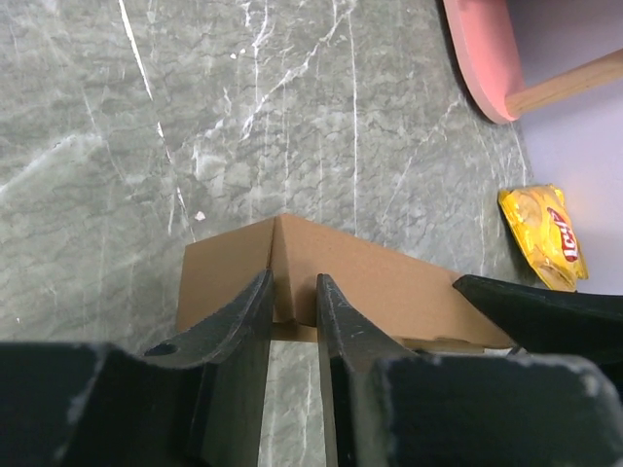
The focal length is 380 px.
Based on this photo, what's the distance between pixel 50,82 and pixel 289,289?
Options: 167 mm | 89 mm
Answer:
167 mm
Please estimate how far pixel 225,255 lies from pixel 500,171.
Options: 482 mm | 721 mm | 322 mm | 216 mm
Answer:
482 mm
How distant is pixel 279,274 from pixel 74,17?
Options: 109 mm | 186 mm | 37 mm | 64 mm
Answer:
186 mm
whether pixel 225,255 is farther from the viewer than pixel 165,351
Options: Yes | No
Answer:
Yes
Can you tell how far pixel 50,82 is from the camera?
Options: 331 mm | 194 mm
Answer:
194 mm
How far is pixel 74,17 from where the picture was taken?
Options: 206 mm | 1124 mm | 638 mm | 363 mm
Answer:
206 mm
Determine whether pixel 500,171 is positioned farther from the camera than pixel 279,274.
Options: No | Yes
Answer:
Yes
